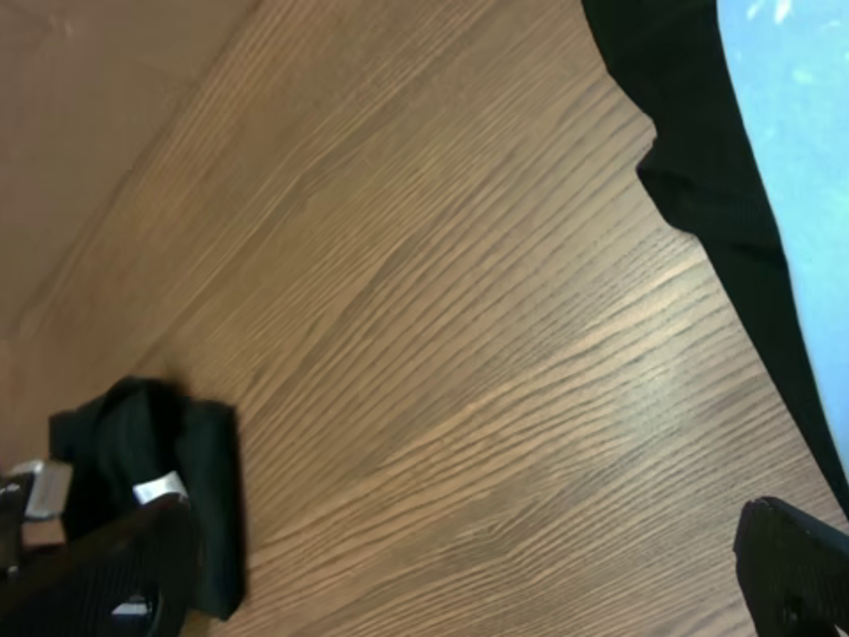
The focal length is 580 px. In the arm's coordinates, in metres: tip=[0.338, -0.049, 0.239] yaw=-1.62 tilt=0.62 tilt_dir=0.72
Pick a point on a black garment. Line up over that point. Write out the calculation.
Black garment: at (655, 34)
Where the gripper would land: (672, 381)
Gap right in the image ≈ -0.006 m
Gap up in the image ≈ 0.189 m
Image right, in the arm's axes = (cos(yaw), sin(yaw)) = (cos(-1.62), sin(-1.62)) = (-0.049, -0.999)
Image up, in the arm's axes = (-sin(yaw), cos(yaw)) = (0.999, -0.049)
Move = gap right * image right + gap up * image up = -0.006 * (-0.049, -0.999) + 0.189 * (0.999, -0.049) = (0.189, -0.003) m
Goal = tip + move = (0.338, -0.049) + (0.189, -0.003) = (0.527, -0.052) m
Distance to move = sqrt(0.189^2 + (-0.003)^2) = 0.189 m
Lined up to begin with (within 0.02 m)? 0.189 >= 0.02, so no
